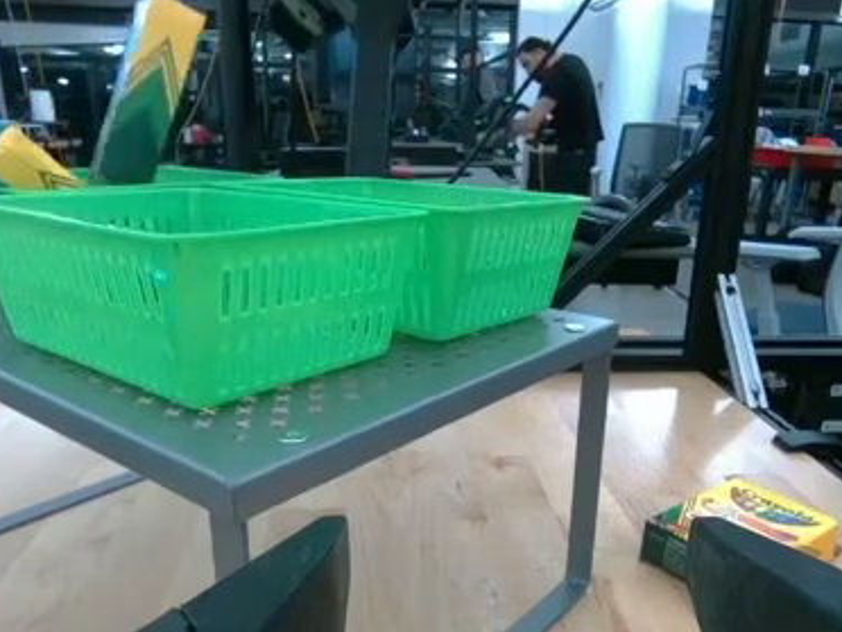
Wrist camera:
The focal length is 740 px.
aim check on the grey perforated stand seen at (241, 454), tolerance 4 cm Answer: No.
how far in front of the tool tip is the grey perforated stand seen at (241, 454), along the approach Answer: Around 9.8 cm forward.
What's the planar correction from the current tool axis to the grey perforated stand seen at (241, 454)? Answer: Shift 7.3 cm left and 2.8 cm down.
